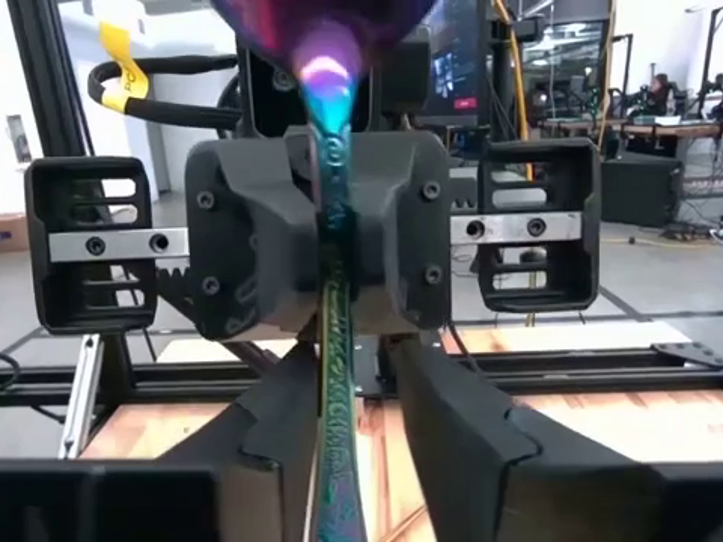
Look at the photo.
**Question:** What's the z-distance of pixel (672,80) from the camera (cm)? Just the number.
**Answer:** 490.7

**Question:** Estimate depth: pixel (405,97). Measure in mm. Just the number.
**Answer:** 189

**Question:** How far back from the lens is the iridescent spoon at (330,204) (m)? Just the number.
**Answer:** 0.095

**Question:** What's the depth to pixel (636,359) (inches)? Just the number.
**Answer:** 25.1

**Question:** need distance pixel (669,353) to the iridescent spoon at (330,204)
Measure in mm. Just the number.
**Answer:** 670

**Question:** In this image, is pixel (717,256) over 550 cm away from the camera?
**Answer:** No.

